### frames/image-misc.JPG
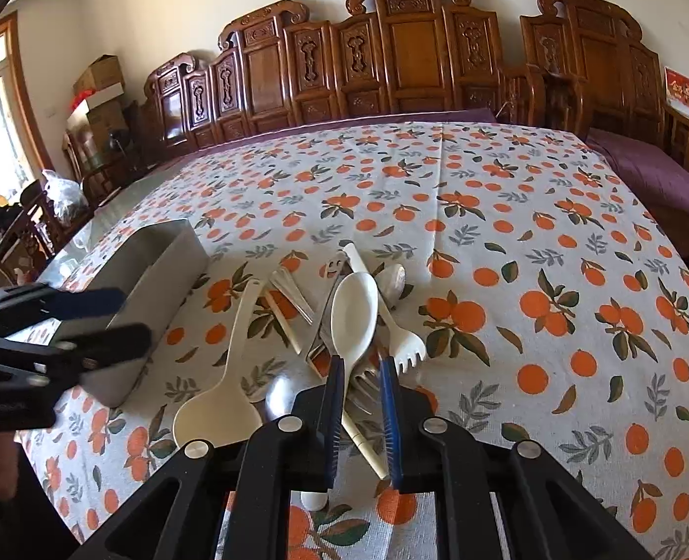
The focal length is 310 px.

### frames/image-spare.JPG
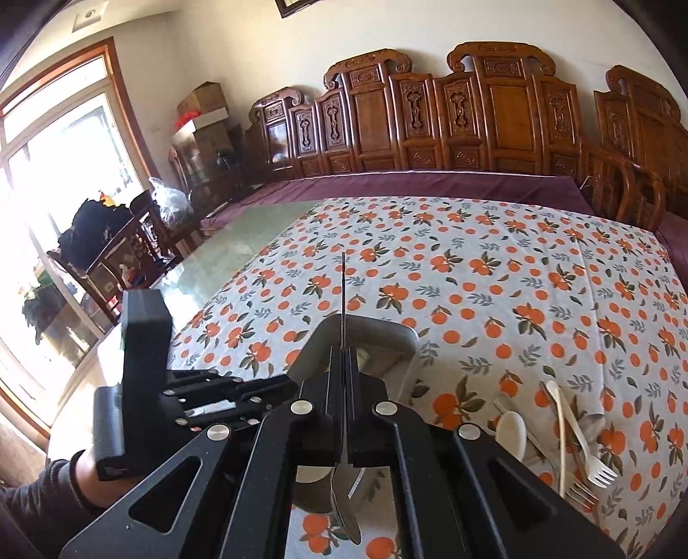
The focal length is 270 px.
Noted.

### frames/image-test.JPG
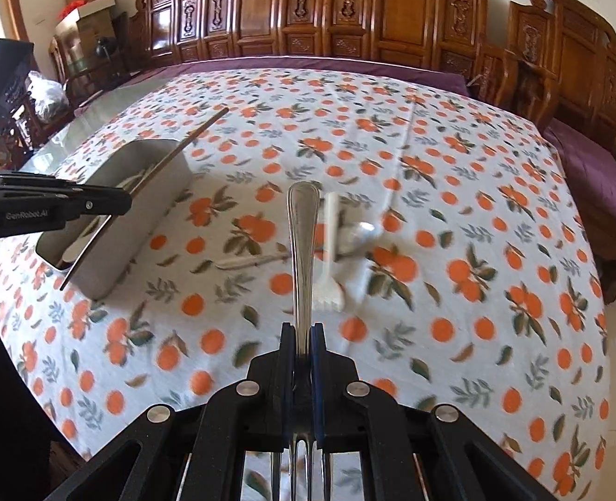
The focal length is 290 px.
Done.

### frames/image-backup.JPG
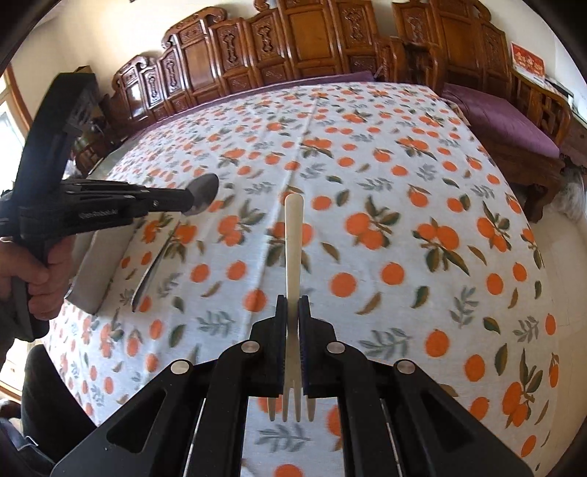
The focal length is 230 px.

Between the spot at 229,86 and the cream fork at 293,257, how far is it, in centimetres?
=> 140.9 cm.
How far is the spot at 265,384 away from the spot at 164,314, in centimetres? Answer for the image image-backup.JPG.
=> 17.6 cm.
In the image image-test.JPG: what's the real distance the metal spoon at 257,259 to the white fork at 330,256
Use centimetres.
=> 6.6 cm.
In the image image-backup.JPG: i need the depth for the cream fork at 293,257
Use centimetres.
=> 13.2 cm.
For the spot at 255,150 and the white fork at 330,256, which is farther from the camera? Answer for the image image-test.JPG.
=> The spot at 255,150.
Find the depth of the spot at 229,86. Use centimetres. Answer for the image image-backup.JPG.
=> 106.9 cm.
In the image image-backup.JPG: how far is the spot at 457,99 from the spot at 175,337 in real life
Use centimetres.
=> 98.9 cm.
